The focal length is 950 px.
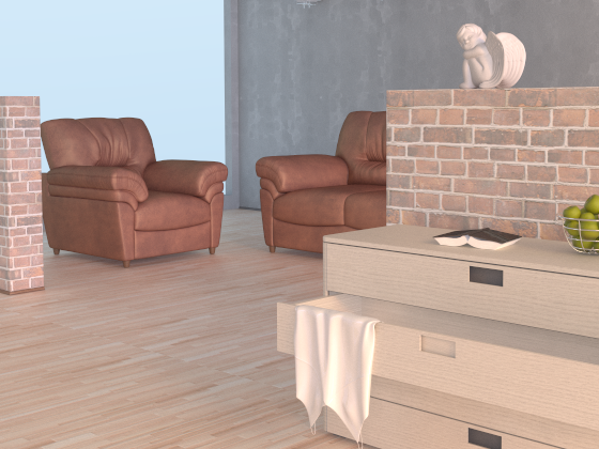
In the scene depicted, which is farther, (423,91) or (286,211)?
(286,211)

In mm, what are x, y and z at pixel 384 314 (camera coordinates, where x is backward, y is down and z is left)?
(-2896, 273, -258)

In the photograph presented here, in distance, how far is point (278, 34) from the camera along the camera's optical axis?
8651mm

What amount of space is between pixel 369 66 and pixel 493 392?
596 cm

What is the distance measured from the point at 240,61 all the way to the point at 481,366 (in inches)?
281

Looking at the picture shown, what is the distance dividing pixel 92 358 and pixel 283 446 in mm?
1262

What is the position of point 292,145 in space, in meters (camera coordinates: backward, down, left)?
(-8.66, -0.72, 0.06)

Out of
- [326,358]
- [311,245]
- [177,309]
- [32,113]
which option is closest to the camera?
[326,358]

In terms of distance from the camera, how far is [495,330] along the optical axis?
2622 millimetres

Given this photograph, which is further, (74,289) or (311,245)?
(311,245)

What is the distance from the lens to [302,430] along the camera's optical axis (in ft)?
9.80

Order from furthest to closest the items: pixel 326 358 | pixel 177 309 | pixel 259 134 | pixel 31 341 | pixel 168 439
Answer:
pixel 259 134, pixel 177 309, pixel 31 341, pixel 168 439, pixel 326 358

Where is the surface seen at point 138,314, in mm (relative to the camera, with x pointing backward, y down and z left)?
(-4619, 432, 774)

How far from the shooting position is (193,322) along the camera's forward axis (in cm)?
445

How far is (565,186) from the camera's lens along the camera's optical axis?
2.78m

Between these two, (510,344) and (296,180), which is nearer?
(510,344)

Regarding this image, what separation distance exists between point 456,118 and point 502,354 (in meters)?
1.04

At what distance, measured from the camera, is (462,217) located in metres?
3.04

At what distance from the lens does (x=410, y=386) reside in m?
2.67

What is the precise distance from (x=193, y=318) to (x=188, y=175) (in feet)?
6.47

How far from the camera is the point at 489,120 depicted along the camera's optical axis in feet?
9.63

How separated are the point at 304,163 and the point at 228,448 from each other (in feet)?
12.6

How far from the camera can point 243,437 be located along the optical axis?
2927 millimetres
